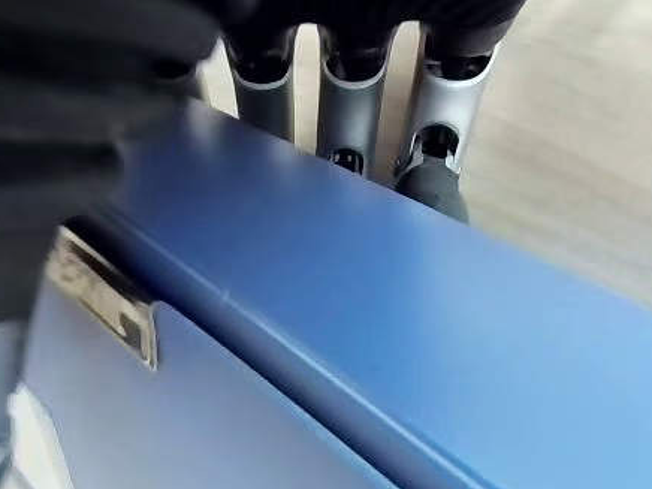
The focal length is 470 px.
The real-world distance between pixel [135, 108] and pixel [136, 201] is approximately 2.3cm.
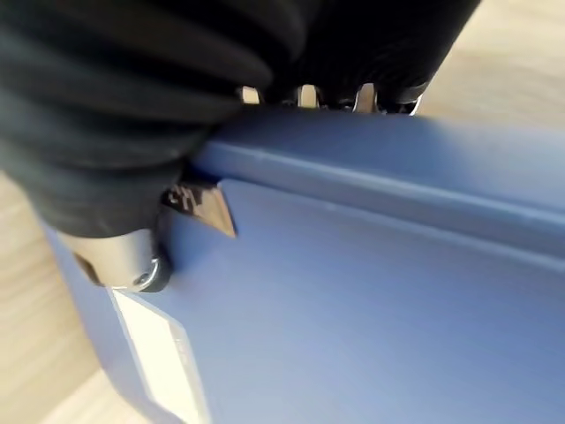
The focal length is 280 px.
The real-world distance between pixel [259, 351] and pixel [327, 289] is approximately 4.0cm.
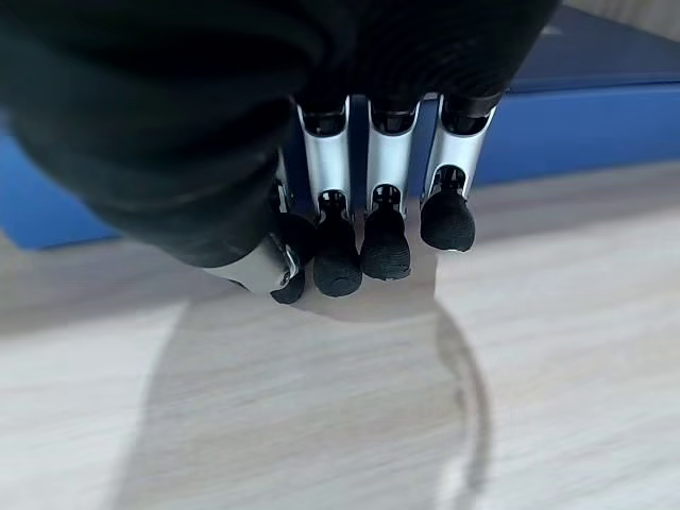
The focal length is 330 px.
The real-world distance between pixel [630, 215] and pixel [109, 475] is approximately 26.5cm.
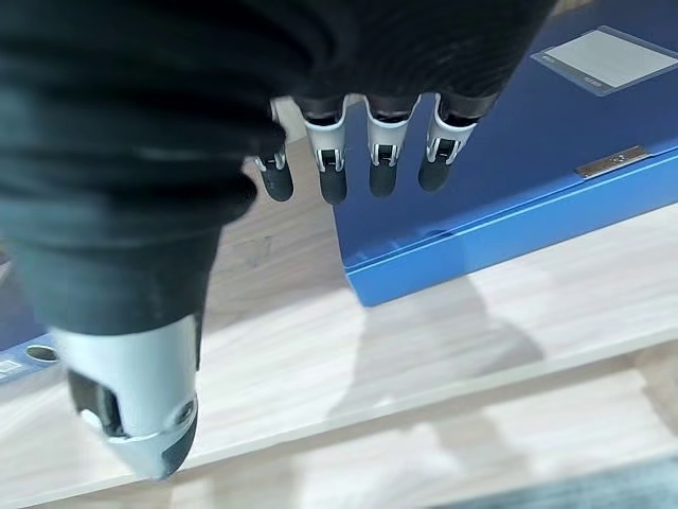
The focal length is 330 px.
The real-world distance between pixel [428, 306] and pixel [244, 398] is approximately 15.1cm.
